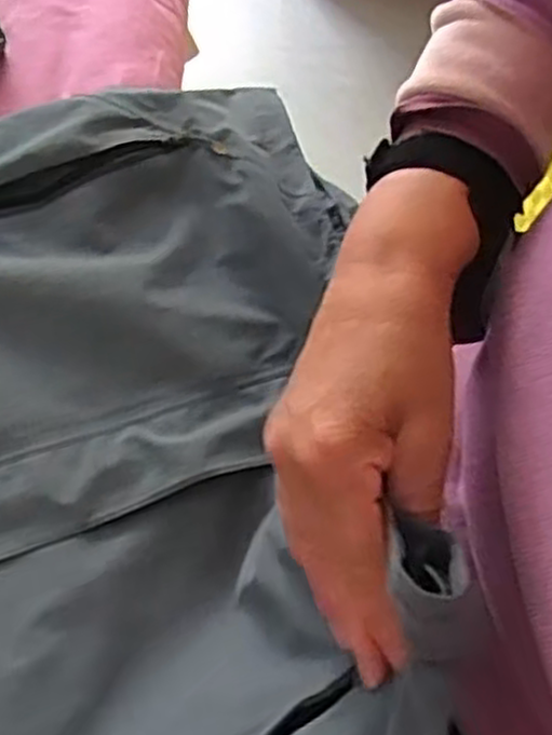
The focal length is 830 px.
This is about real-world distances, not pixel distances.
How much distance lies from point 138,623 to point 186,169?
292mm

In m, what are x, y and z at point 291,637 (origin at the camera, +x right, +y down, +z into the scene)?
(0.006, 0.119, 0.416)

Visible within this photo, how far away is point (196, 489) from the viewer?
500 mm

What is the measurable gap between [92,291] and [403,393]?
28.4 centimetres

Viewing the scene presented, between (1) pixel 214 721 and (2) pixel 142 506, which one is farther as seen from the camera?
(2) pixel 142 506

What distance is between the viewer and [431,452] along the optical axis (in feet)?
1.050

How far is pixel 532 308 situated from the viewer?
1.057 feet

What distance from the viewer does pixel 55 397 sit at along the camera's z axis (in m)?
0.524

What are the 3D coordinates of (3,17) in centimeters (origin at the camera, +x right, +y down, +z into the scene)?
(-23.5, -29.8, 66.6)

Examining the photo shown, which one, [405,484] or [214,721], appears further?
[214,721]

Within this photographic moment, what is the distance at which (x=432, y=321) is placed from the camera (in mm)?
321

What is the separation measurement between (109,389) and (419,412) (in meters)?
0.262

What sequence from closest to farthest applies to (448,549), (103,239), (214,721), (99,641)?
(448,549) < (214,721) < (99,641) < (103,239)

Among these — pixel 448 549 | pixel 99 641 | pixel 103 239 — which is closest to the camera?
pixel 448 549

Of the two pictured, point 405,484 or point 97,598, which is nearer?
point 405,484

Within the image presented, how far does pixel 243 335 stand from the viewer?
0.545m

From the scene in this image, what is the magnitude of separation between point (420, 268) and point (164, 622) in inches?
10.25

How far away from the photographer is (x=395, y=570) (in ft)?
0.952

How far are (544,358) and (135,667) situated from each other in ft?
0.917

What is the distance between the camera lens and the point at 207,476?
19.68 inches

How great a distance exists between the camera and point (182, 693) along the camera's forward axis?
45.4 centimetres

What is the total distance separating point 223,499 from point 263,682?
106mm

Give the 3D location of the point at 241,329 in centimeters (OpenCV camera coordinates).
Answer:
(-2.3, -2.6, 54.5)
